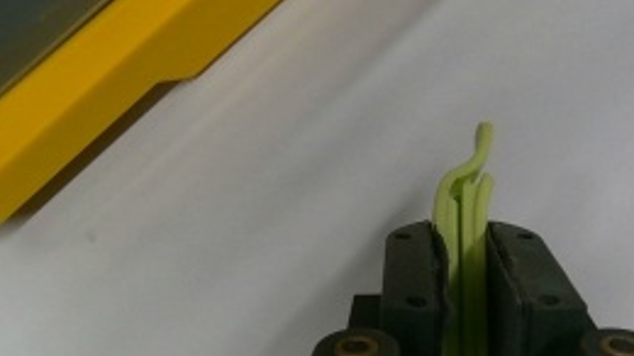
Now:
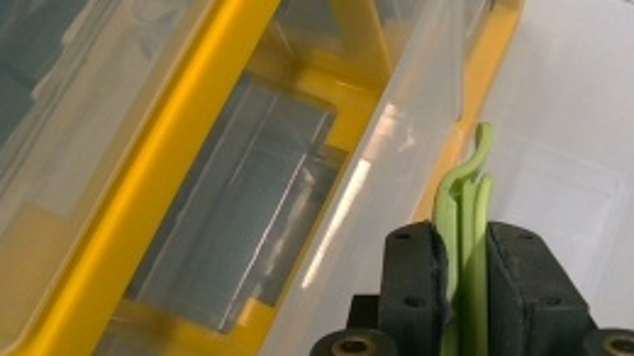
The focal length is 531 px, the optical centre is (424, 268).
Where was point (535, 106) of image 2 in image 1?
out of view
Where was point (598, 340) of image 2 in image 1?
on the gripper
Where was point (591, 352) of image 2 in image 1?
on the gripper
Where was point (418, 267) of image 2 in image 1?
on the gripper
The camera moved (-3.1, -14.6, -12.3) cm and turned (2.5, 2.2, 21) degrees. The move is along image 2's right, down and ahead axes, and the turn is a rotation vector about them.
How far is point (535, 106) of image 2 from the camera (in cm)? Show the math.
Same point in image 1: out of view, so can't triangulate
Depth ~ 32.1 cm
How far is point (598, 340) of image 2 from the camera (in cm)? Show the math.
Same point in image 1: it moves with the camera, so can't triangulate
Depth ~ 7.6 cm
